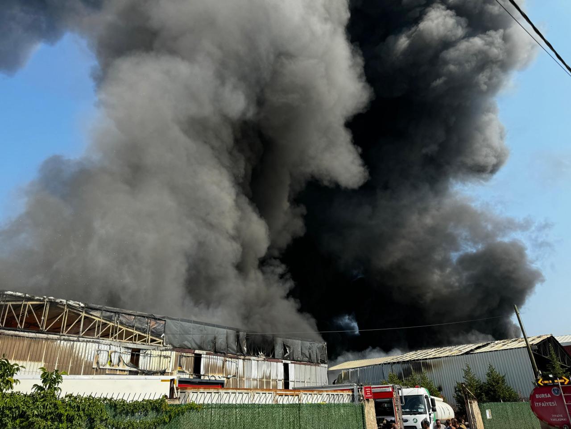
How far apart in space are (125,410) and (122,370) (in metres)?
12.5

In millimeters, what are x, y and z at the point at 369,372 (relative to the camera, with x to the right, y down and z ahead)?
(8962, 16897, 41719)

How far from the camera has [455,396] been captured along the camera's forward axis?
31500mm

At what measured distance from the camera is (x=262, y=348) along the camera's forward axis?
2667cm

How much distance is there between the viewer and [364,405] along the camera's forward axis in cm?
1215

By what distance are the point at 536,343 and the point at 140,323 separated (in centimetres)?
3265

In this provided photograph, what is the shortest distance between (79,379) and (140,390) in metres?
1.86

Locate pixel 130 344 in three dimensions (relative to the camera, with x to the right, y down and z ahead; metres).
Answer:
(-7.60, 6.36, 19.09)

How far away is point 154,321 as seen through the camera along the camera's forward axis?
2130 centimetres

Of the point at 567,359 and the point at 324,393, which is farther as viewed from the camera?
the point at 567,359

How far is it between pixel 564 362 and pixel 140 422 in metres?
44.5

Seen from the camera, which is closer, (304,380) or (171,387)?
(171,387)

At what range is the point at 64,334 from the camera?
17.1 m

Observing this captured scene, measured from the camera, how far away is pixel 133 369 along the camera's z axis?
18.7 meters

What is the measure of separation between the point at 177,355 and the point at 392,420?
39.4ft

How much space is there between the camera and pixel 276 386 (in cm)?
2630

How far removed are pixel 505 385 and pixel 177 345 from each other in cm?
2519

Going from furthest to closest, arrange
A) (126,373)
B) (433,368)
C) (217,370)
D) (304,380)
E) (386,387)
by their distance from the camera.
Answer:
(433,368)
(304,380)
(217,370)
(126,373)
(386,387)

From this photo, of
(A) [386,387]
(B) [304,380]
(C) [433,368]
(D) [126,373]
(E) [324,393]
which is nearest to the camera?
(E) [324,393]

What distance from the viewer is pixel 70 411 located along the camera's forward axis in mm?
6539

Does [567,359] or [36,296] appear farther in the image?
[567,359]

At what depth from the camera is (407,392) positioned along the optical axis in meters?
16.5

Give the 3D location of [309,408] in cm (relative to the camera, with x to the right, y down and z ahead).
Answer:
(63, 509, 1025)
